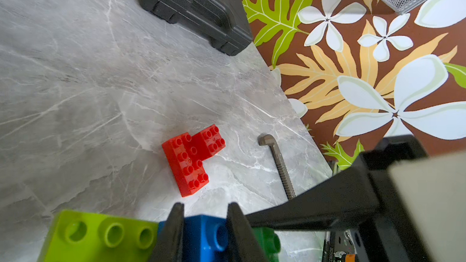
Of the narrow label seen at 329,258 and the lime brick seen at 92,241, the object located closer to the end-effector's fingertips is the lime brick.
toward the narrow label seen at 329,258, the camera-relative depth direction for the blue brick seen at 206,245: farther
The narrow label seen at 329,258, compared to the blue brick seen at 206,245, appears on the right side in the image.
